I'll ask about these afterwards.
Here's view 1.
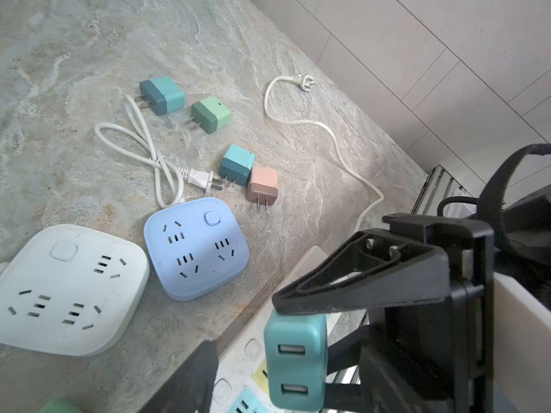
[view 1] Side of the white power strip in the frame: left.
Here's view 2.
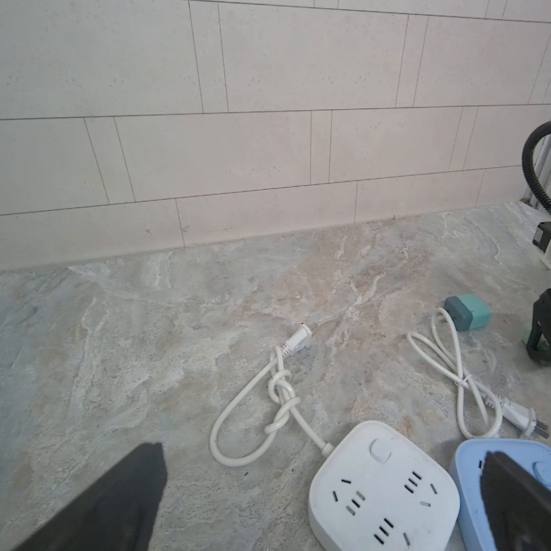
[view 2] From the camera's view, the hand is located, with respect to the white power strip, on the left.
